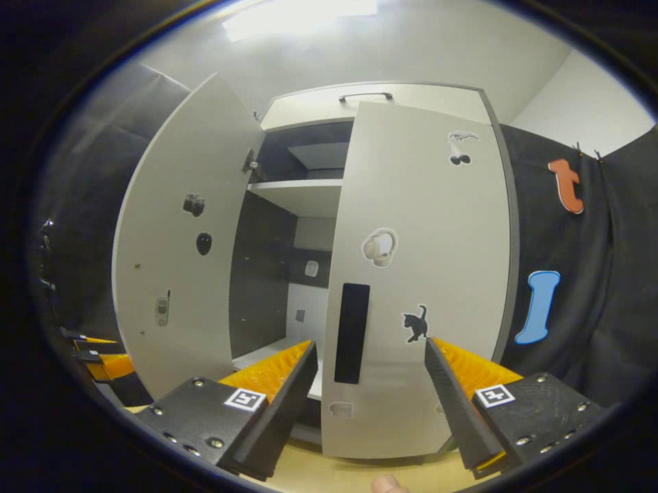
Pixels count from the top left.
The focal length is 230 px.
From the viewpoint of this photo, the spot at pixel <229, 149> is 35.4 centimetres away.
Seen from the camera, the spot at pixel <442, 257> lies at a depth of 24.4 centimetres.
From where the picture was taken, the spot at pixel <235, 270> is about 44.3 centimetres away.
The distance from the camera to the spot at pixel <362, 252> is 25.8 centimetres.
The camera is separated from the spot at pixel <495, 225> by 23.7 centimetres.
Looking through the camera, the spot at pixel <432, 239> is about 24.8 centimetres away.
